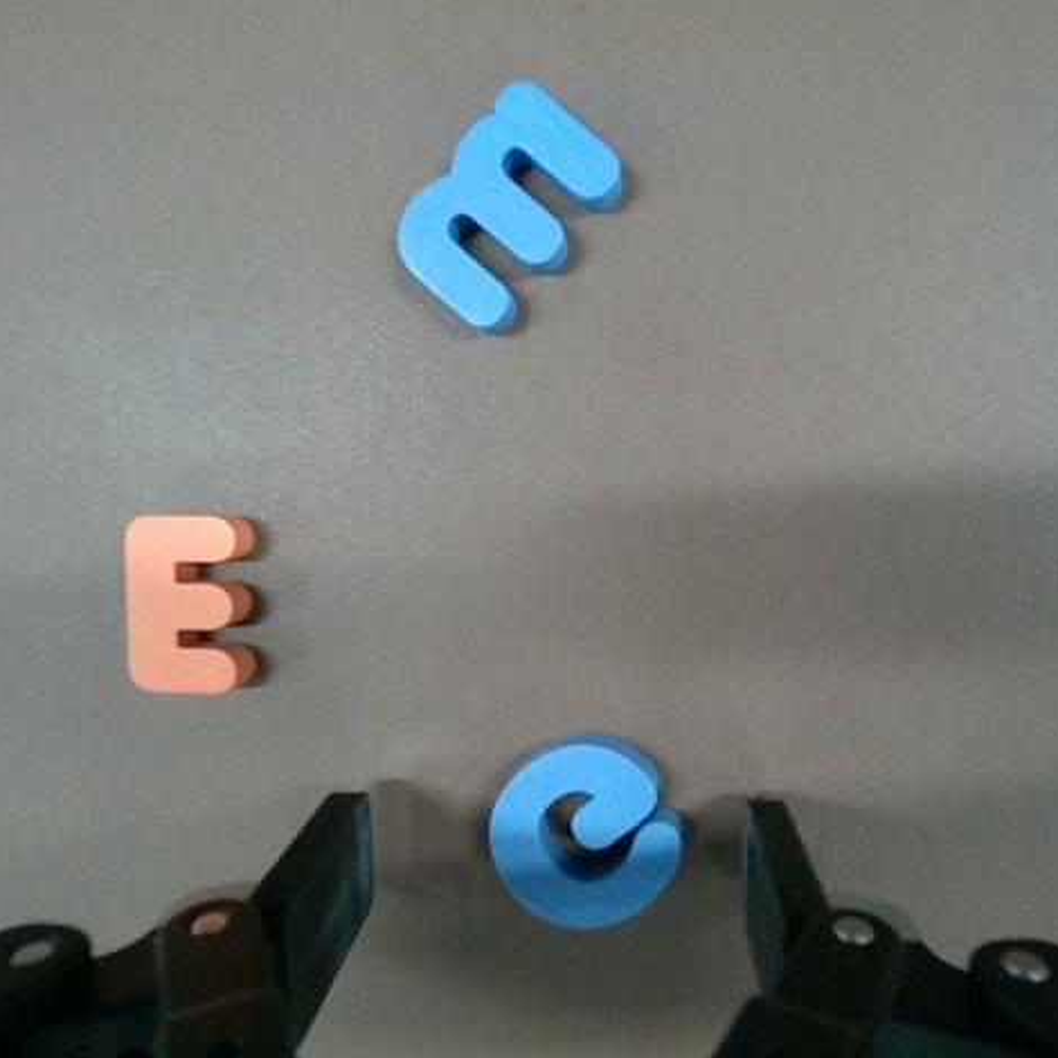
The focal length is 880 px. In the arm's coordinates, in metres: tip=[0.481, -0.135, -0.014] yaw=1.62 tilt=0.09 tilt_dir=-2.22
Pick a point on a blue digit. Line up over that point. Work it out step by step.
Blue digit: pixel (590, 890)
Spot straight below the gripper: (555, 859)
Error right in the picture ~ 0.008 m
Error up in the picture ~ 0.001 m
Picture right, in the arm's axes = (cos(yaw), sin(yaw)) = (cos(1.62), sin(1.62)) = (-0.049, 0.999)
Picture up, in the arm's axes = (-sin(yaw), cos(yaw)) = (-0.999, -0.049)
Move = error right * picture right + error up * picture up = 0.008 * (-0.049, 0.999) + 0.001 * (-0.999, -0.049) = (-0.001, 0.008) m
Target = tip + move = (0.481, -0.135) + (-0.001, 0.008) = (0.480, -0.127) m
Length of the move = sqrt((-0.001)**2 + 0.008**2) = 0.008 m
Lined up to begin with (within 0.02 m)? 0.008 < 0.02, so yes
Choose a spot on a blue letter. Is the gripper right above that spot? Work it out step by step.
Blue letter: pixel (530, 127)
Spot straight below the gripper: (555, 859)
Error right in the picture ~ 0.001 m
Error up in the picture ~ 0.129 m
Picture right, in the arm's axes = (cos(yaw), sin(yaw)) = (cos(1.62), sin(1.62)) = (-0.049, 0.999)
Picture up, in the arm's axes = (-sin(yaw), cos(yaw)) = (-0.999, -0.049)
Move = error right * picture right + error up * picture up = 0.001 * (-0.049, 0.999) + 0.129 * (-0.999, -0.049) = (-0.129, -0.005) m
Target = tip + move = (0.481, -0.135) + (-0.129, -0.005) = (0.352, -0.140) m
Length of the move = sqrt((-0.129)**2 + (-0.005)**2) = 0.129 m
Lined up (within 0.02 m)? 0.129 >= 0.02, so no
